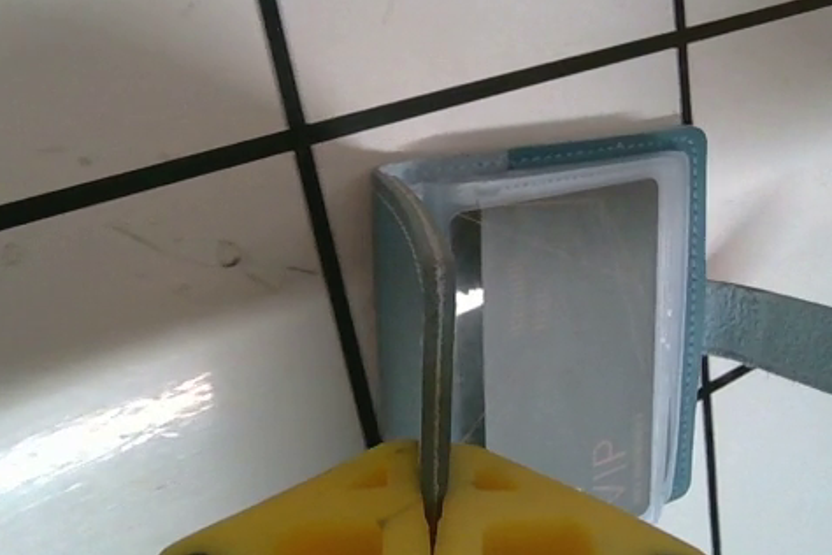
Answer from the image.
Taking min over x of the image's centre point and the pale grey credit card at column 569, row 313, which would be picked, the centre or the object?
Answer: the centre
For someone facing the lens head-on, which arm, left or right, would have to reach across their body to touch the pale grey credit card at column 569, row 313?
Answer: right
